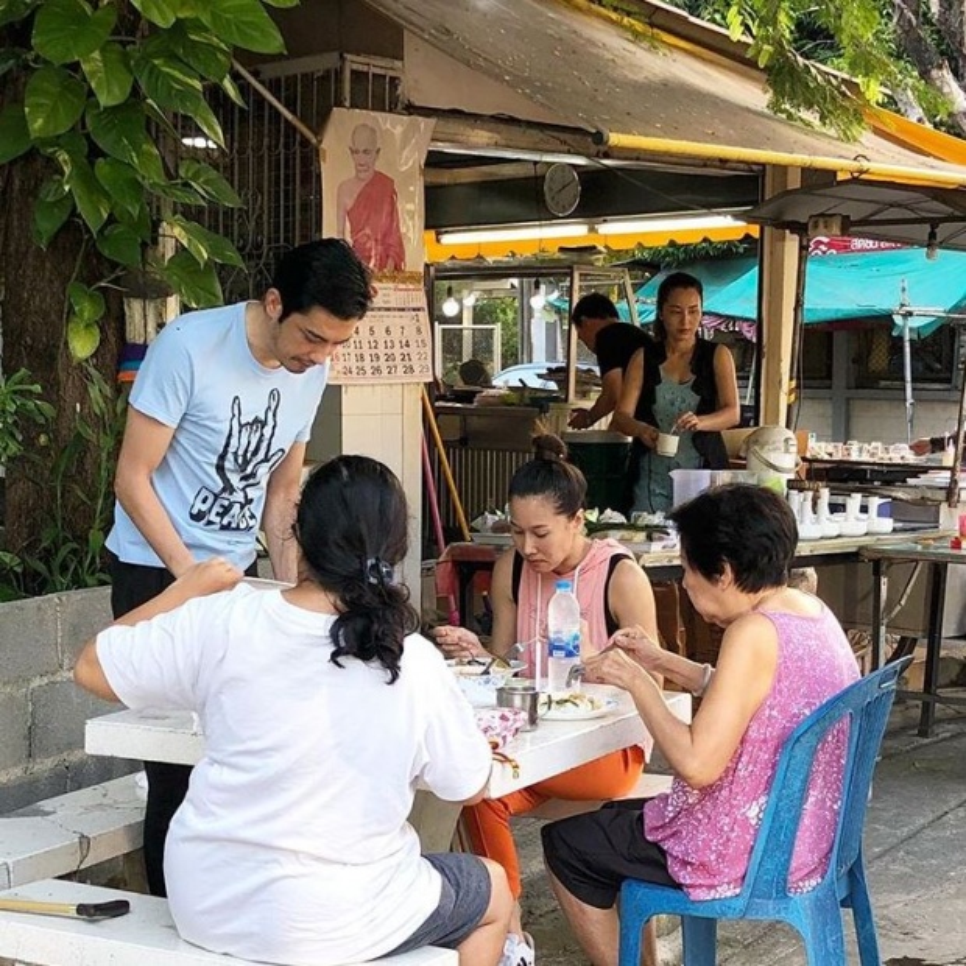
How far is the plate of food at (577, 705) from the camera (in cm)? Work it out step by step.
Endpoints: (538, 707), (616, 706)
Physical size ≈ 17.4 cm
Size in the image = √((616 - 538)² + (707 - 706)²) = 78 px
Focal length ≈ 1550 px
Depth = focal length × physical size / size in the image = 1550 × 17.4 / 78 = 345.8 cm
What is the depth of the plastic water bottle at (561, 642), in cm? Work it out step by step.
Endpoints: (563, 578), (563, 691)
Physical size ≈ 27.1 cm
Size in the image = 691 - 578 = 113 px
Depth = focal length × physical size / size in the image = 1550 × 27.1 / 113 = 371.7 cm
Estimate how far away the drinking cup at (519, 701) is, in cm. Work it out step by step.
Endpoints: (530, 679), (530, 729)
Physical size ≈ 10.8 cm
Size in the image = 729 - 679 = 50 px
Depth = focal length × physical size / size in the image = 1550 × 10.8 / 50 = 334.8 cm
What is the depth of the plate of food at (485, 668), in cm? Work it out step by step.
Endpoints: (450, 667), (523, 666)
Physical size ≈ 18.5 cm
Size in the image = √((523 - 450)² + (667 - 666)²) = 73 px
Depth = focal length × physical size / size in the image = 1550 × 18.5 / 73 = 392.8 cm
